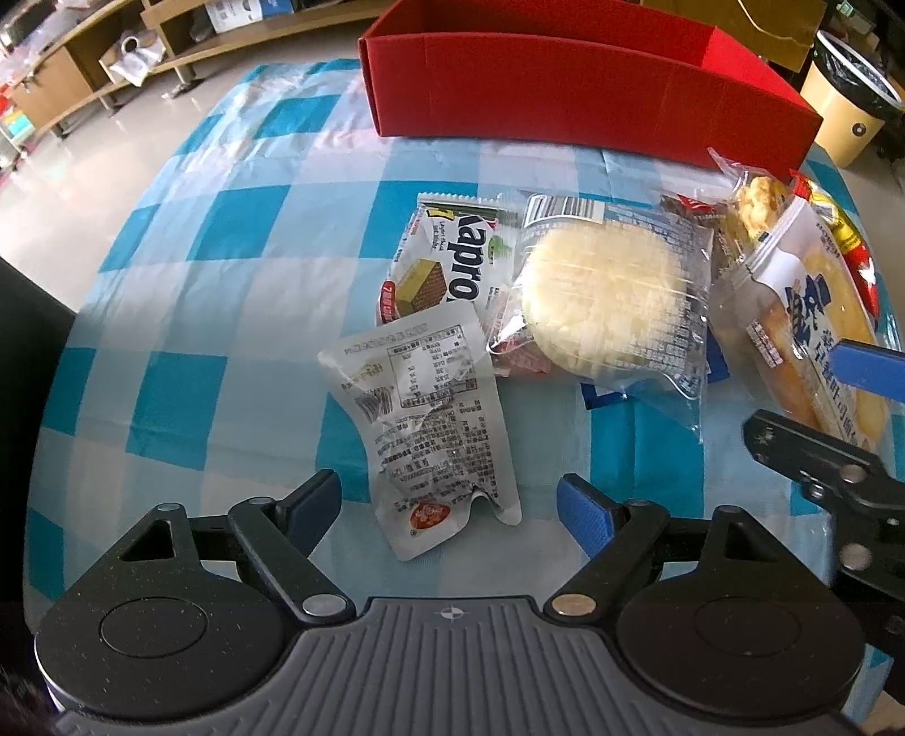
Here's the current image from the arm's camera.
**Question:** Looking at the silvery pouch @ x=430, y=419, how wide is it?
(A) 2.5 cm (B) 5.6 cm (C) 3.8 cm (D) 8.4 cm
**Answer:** B

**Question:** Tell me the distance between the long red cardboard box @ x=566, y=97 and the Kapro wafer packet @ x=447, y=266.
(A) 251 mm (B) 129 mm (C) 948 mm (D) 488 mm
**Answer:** B

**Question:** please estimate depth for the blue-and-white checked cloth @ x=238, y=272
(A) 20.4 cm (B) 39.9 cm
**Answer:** A

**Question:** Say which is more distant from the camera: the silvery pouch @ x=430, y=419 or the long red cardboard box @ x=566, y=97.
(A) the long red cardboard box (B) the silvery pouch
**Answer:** A

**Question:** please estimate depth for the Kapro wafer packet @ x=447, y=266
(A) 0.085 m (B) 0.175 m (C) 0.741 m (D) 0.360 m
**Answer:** B

